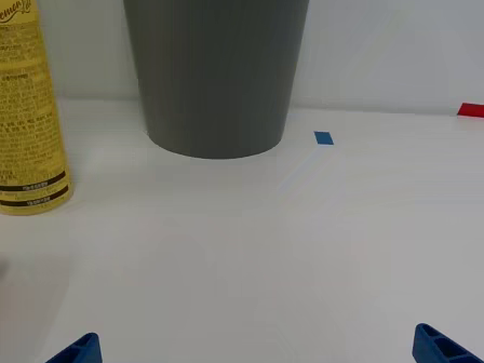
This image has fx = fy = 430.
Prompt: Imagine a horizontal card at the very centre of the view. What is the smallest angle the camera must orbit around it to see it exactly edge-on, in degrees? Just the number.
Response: 28

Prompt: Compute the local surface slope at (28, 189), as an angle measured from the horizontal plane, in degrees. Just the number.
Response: 89

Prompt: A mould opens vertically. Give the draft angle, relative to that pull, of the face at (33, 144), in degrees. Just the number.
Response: 0

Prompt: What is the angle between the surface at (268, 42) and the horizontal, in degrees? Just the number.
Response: 84

